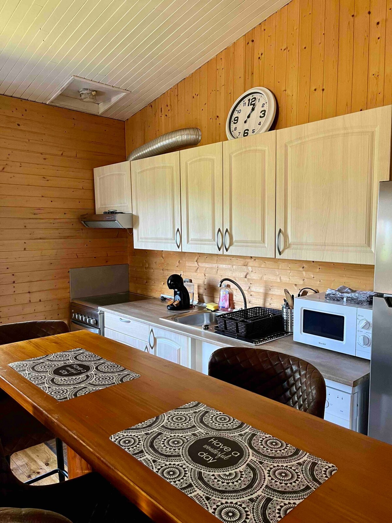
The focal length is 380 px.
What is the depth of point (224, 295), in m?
3.004
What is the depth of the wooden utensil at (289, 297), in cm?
250.8
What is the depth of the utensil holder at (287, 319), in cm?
242.4
